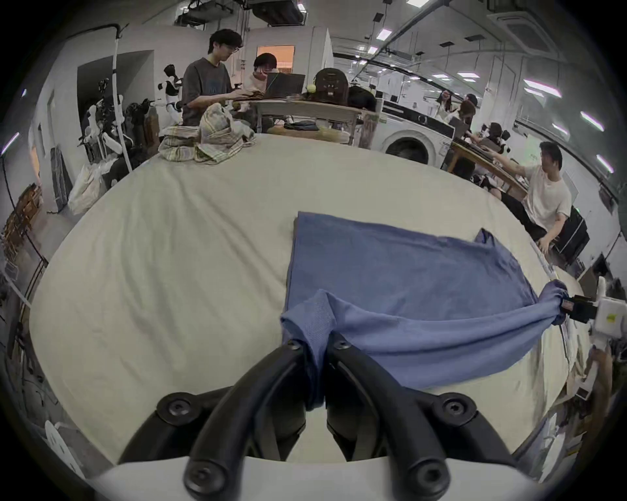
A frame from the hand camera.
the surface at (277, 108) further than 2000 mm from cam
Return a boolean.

False

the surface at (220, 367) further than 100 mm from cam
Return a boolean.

True

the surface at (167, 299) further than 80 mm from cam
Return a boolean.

True

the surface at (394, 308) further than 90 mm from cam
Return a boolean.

True

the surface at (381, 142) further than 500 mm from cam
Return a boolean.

True

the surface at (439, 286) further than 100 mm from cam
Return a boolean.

True

